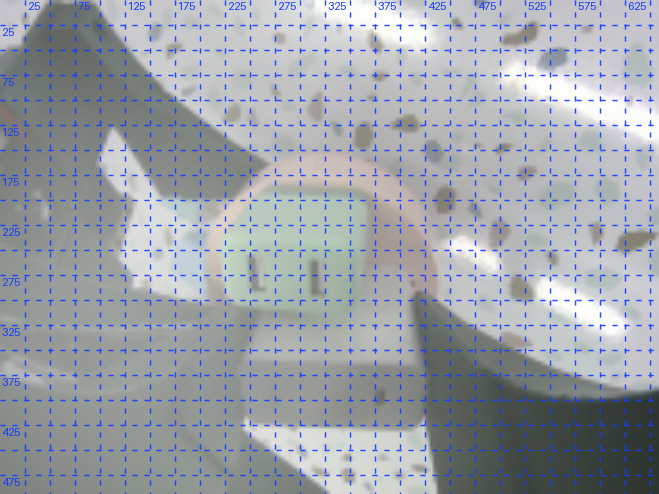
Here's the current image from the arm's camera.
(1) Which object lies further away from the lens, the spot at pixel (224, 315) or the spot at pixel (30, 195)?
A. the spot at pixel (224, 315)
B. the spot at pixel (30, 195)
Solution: B.
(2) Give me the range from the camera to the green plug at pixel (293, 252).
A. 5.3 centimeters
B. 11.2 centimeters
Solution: B.
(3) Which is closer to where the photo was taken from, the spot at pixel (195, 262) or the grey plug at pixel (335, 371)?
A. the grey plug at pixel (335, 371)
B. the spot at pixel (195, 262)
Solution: A.
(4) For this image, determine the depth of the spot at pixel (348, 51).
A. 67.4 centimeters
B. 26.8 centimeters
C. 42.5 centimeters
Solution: B.
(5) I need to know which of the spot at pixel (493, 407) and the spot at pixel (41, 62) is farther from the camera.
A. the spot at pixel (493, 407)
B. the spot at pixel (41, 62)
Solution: B.
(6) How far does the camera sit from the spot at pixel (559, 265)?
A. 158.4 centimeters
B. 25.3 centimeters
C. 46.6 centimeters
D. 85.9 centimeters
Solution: B.
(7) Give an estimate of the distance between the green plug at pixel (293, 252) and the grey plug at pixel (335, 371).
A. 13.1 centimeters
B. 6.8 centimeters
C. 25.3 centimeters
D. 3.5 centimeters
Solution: D.
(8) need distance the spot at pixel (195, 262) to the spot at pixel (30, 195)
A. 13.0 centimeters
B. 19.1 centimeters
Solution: B.
